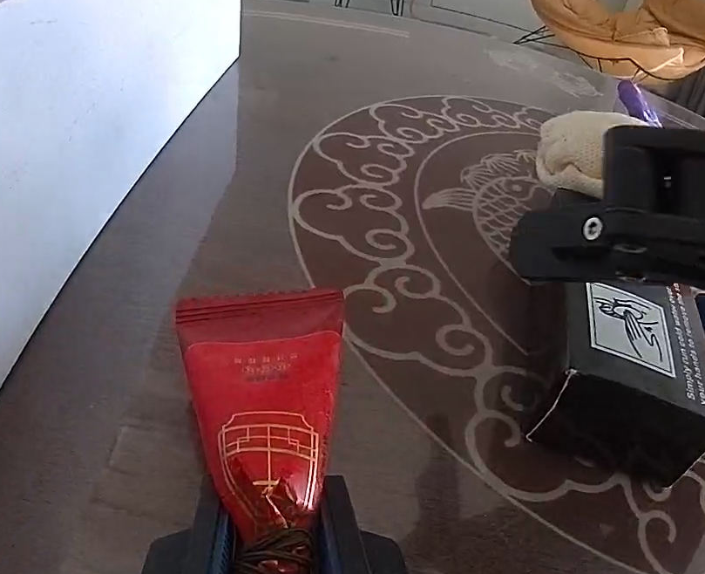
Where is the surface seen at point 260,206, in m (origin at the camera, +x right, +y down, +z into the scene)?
(-0.036, -0.033, 0.215)

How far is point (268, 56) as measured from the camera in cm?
35.8

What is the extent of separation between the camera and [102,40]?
156mm

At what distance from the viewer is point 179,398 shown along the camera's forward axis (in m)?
0.142

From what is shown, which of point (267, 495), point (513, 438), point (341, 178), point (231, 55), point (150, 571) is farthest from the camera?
point (231, 55)

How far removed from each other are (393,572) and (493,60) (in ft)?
1.491

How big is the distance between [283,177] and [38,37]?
12.9cm

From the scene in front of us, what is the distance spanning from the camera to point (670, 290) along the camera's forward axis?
0.167 m

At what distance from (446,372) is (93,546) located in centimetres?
11.3

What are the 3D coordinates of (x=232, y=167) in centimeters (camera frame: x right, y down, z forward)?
(-5.3, -5.5, 23.5)

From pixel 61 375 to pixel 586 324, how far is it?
0.153 meters

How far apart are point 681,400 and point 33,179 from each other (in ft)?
0.634

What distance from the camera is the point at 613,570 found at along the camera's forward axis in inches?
4.87

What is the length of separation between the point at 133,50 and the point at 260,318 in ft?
0.414

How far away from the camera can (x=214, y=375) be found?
0.120 m

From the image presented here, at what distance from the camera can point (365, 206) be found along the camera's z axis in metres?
0.226

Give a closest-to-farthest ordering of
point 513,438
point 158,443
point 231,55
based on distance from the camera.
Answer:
point 158,443, point 513,438, point 231,55

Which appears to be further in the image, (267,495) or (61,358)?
(61,358)

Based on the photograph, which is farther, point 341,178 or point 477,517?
point 341,178

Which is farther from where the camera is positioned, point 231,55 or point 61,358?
point 231,55

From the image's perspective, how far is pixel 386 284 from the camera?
0.627 ft

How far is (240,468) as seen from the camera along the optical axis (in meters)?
0.103

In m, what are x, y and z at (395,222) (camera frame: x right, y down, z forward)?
(0.018, -0.026, 0.221)
